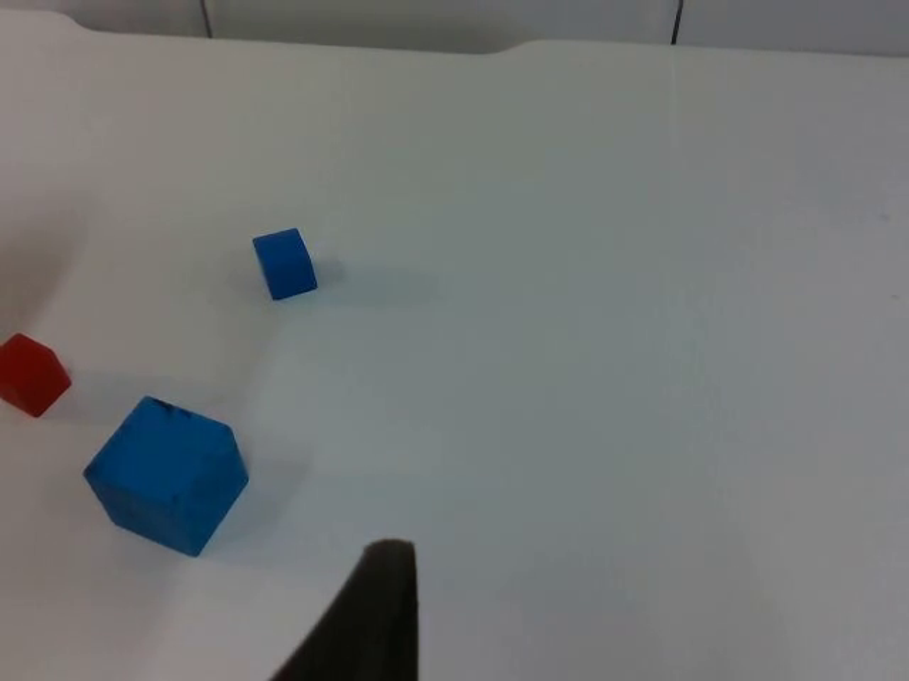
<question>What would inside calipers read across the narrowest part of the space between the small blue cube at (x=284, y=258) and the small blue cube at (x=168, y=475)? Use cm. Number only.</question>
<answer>12.0</answer>
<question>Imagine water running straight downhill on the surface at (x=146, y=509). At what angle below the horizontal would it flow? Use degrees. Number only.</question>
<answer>89</answer>
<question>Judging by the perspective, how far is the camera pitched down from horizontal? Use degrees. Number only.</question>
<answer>49</answer>
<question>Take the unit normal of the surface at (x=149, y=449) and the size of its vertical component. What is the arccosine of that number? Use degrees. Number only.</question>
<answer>1</answer>
